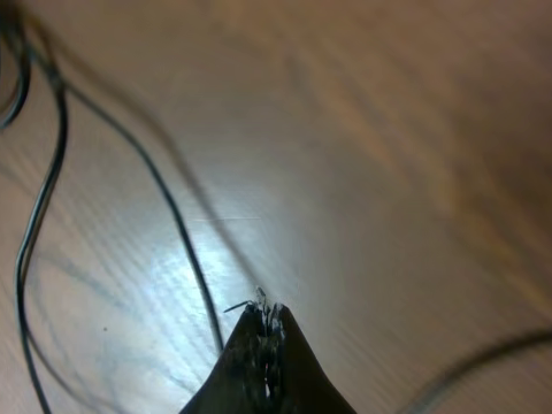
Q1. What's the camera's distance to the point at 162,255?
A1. 24.4 centimeters

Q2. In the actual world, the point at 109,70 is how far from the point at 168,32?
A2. 5.0 centimeters

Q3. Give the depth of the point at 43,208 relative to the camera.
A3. 26.7 centimeters

